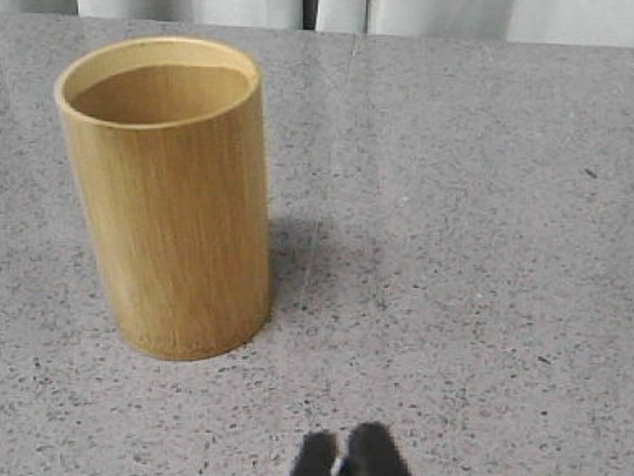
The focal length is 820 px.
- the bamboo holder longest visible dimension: 5.7 inches
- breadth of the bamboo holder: 3.0 inches
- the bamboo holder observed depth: 12.0 inches
